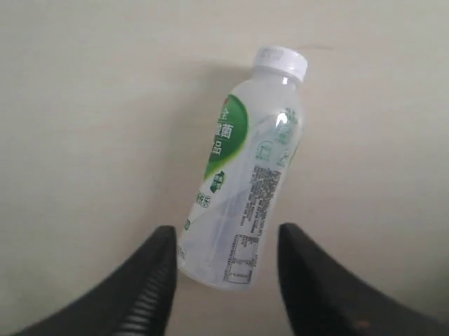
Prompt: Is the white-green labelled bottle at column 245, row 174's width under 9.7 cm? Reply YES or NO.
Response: YES

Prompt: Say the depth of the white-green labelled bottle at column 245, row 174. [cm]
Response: About 23.9 cm

